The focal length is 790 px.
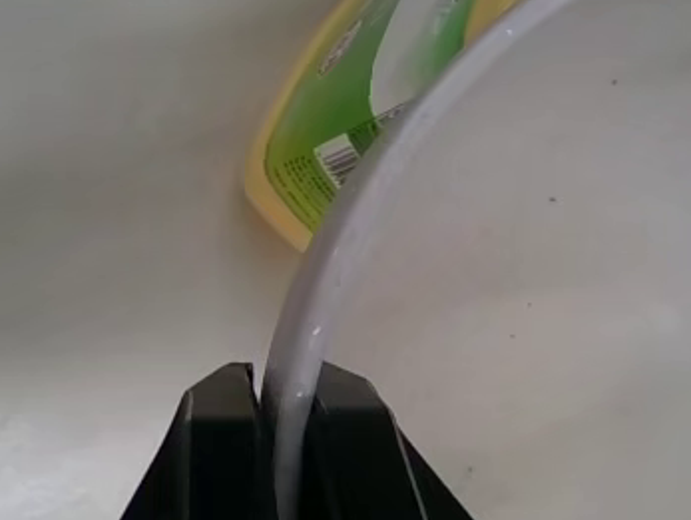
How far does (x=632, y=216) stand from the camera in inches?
5.54

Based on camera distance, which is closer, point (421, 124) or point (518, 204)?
point (421, 124)

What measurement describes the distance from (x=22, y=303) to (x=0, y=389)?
0.029m

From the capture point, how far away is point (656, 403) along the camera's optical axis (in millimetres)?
150

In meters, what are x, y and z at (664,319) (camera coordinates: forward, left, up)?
(0.149, -0.056, -0.011)

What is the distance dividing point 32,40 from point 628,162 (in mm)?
199

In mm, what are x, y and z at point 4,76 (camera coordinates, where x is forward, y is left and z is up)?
(249, 111, 60)

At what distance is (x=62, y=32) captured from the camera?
259 mm

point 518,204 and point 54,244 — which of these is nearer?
point 518,204

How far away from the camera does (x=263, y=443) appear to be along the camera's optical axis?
0.074 metres

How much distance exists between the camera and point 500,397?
138 millimetres

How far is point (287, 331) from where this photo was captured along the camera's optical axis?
7.9cm

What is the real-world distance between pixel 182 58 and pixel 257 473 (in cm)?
23.4

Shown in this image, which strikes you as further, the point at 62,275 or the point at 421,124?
the point at 62,275

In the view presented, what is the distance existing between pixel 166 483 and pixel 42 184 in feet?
0.678

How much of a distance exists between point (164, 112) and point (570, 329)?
177 millimetres

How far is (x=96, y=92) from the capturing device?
0.262 meters

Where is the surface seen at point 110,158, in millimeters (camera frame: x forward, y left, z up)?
(262, 80, 35)

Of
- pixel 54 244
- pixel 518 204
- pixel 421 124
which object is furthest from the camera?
pixel 54 244

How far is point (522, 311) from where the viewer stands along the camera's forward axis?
0.137 meters

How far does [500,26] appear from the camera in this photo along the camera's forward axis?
0.084 metres

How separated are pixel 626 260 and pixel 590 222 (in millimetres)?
12

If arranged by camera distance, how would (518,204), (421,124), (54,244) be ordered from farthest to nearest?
(54,244)
(518,204)
(421,124)
